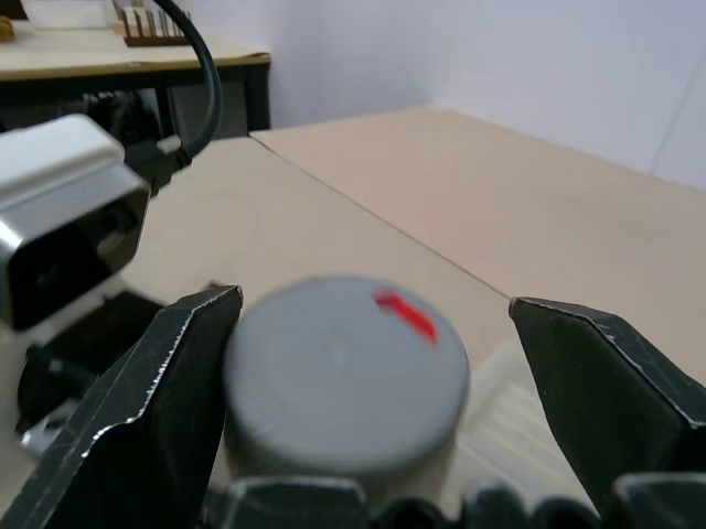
camera depth of the flat grey lid at pixel (348,370) ... 82 millimeters
pixel (138,205) compared to pixel (661,125), nearer ... Pixel (138,205)
range to pixel (261,148) ... 633 millimeters
measured depth of pixel (300,444) ... 71 millimeters
pixel (376,461) depth from viewpoint ... 69 millimeters
